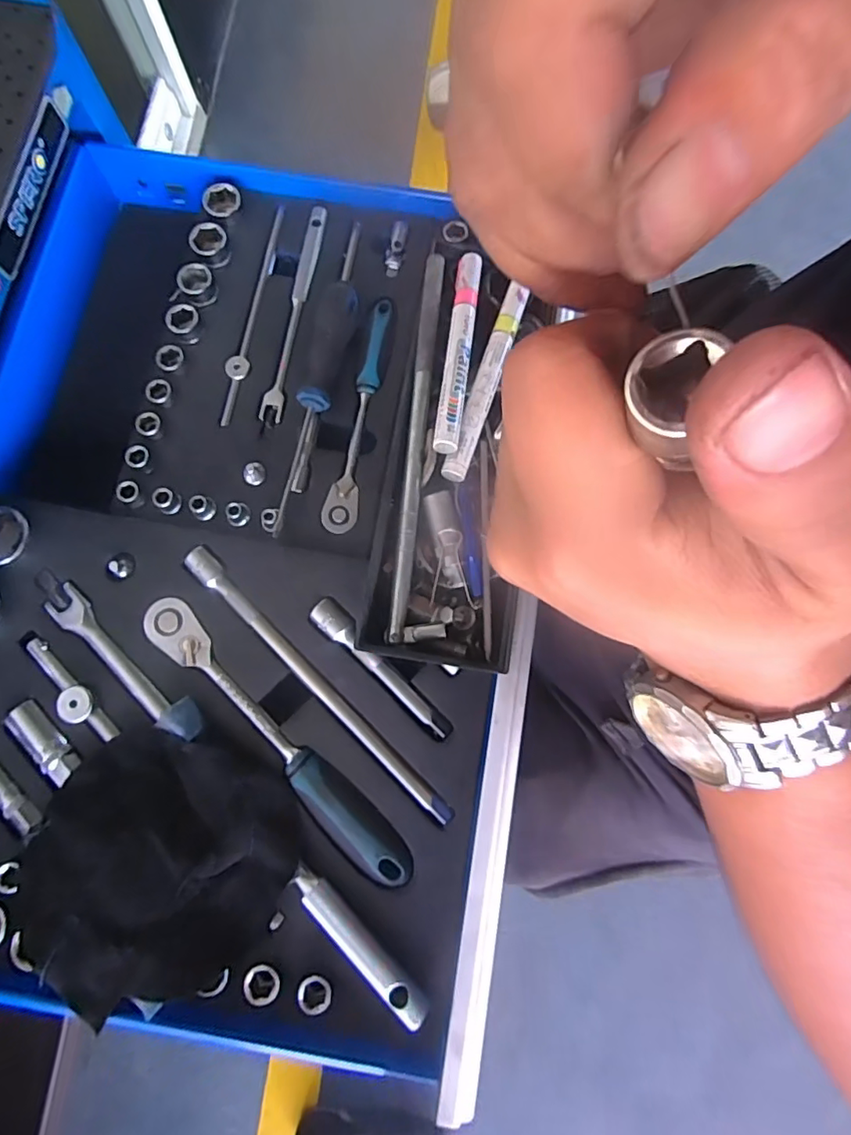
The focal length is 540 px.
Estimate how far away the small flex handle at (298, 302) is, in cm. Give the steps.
Edges: (317, 206), (267, 429)
Actual size ≈ 17.8 cm
Size in pixels = √((317 − 267)² + (429 − 206)²) = 229 px
Depth = focal length × actual size ÷ size in pixels = 540 × 17.8 ÷ 229 = 42.0 cm
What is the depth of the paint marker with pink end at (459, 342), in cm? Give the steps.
Edges: (472, 251), (444, 456)
Actual size ≈ 13.0 cm
Size in pixels = √((472 − 444)² + (456 − 251)²) = 207 px
Depth = focal length × actual size ÷ size in pixels = 540 × 13.0 ÷ 207 = 33.9 cm
